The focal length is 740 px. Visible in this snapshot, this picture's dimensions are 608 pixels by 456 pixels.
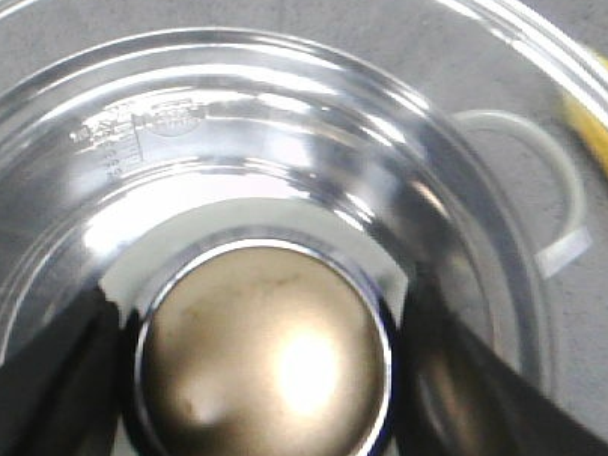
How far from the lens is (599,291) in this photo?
15.87 inches

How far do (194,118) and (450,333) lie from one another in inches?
5.01

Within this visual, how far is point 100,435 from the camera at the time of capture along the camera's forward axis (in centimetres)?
10.8

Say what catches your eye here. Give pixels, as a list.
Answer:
- side handle (574, 191)

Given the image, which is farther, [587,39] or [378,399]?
[587,39]

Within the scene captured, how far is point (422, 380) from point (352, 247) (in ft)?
0.085

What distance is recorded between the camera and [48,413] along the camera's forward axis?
3.33 inches

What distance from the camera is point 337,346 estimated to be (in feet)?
0.369

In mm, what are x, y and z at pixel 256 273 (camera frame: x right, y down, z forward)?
(-7, 7, 117)

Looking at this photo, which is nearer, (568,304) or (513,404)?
(513,404)

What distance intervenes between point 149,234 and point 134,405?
2.8 cm

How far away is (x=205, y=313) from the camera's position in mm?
114

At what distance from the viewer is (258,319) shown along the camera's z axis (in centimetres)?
11.3

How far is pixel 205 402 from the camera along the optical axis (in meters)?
0.109

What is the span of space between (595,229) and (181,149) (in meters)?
0.282

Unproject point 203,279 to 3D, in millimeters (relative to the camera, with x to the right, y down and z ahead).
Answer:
(-16, 8, 116)

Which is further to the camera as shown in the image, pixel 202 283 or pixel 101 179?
pixel 101 179

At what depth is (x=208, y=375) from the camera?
110mm
